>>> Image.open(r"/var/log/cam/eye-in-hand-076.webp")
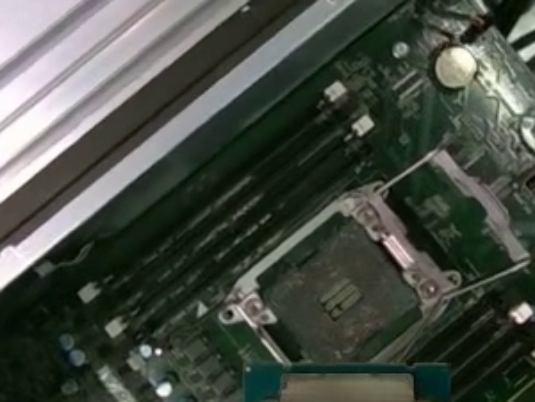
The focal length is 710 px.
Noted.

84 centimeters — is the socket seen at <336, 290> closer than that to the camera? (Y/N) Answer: Y
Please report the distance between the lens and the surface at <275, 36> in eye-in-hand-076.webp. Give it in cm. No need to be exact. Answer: 19 centimeters
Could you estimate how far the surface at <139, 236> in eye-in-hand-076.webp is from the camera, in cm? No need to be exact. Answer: 35 centimeters
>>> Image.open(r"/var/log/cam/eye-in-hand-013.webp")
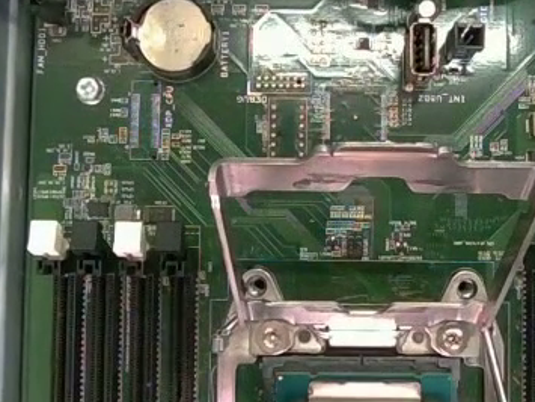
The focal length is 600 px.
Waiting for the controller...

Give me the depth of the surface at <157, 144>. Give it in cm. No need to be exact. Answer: 17 centimeters
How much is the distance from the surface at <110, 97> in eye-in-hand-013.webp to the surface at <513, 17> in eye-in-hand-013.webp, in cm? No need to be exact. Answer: 11 centimeters
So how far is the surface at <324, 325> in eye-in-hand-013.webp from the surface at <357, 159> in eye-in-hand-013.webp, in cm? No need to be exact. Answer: 6 centimeters
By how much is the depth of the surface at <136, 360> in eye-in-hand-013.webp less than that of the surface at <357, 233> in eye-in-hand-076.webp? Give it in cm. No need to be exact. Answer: 18 centimeters
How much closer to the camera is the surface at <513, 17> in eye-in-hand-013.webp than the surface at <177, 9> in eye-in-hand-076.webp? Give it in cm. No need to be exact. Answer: 21 centimeters
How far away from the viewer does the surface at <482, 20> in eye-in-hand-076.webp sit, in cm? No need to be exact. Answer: 33 centimeters
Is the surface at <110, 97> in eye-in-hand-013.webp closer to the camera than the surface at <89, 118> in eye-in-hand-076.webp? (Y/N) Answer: Y
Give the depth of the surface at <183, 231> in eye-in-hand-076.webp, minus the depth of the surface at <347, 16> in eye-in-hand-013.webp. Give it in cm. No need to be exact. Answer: 18 centimeters
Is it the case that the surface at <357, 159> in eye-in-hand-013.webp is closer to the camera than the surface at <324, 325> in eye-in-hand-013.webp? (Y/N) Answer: Y
